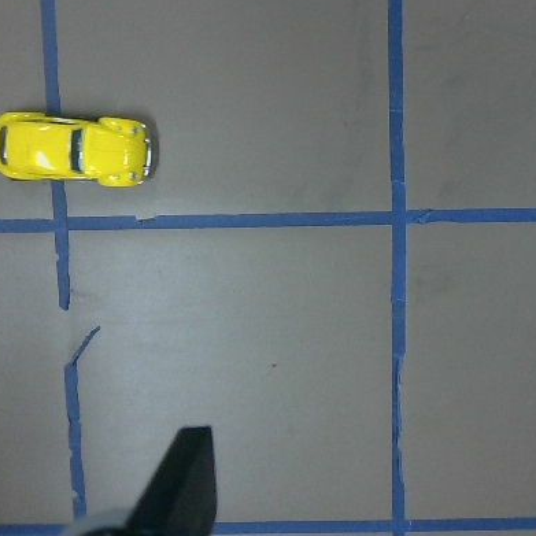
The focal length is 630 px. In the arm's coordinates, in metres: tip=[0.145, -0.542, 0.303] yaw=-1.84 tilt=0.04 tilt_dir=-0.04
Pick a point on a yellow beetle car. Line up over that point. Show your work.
Yellow beetle car: at (32, 145)
Going straight down, the gripper lands at: (378, 263)
Error right in the image ≈ -0.231 m
Error up in the image ≈ 0.090 m
Image right, in the arm's axes = (cos(yaw), sin(yaw)) = (cos(-1.84), sin(-1.84)) = (-0.266, -0.964)
Image up, in the arm's axes = (-sin(yaw), cos(yaw)) = (0.964, -0.266)
Move = error right × image right + error up × image up = -0.231 × (-0.266, -0.964) + 0.090 × (0.964, -0.266) = (0.148, 0.199) m
Target = tip + move = (0.145, -0.542) + (0.148, 0.199) = (0.293, -0.343) m
Distance to move = √(0.148² + 0.199²) = 0.248 m
Lined up already (within 0.02 m)? 0.248 ≥ 0.02, so no
